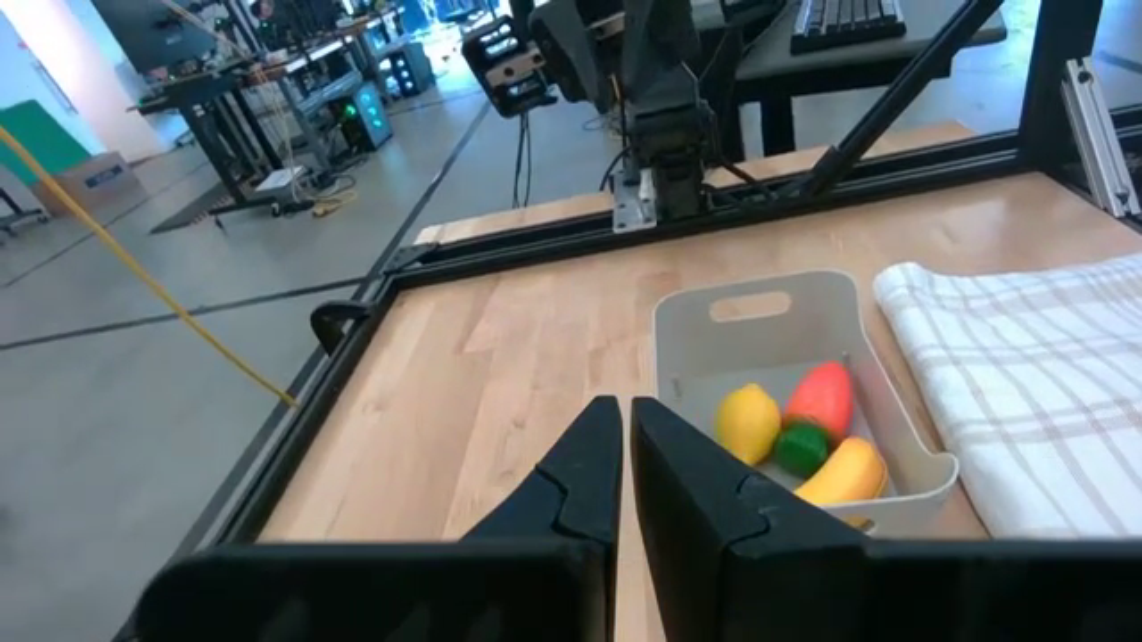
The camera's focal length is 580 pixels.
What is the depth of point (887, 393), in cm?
34.2
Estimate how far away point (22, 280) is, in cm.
431.4
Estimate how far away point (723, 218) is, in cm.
64.0
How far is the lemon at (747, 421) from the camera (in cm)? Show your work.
Actual size ≈ 4.1 cm
Opposite edges: (720, 406), (776, 437)
Size in pixels = √((776 - 720)² + (437 - 406)²) = 64 px
Depth = focal length × actual size / size in pixels = 580 × 4.1 / 64 = 37.2 cm
